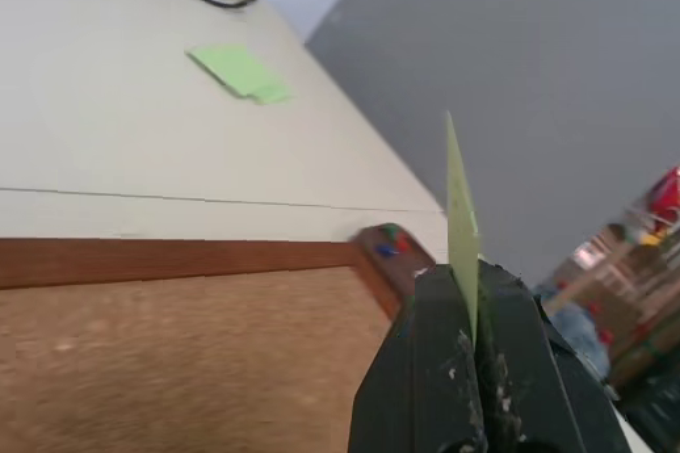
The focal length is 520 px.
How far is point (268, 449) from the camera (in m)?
0.18
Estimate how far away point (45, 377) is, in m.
0.14
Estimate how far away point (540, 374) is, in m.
0.06
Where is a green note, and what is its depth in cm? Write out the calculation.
Pixel: (229, 62)
Endpoints: (210, 45), (276, 101)
Apparent size = √((276 − 210)² + (101 − 45)²) = 87 px
Actual size ≈ 7.5 cm
Depth = focal length × actual size / apparent size = 520 × 7.5 / 87 = 44.8 cm
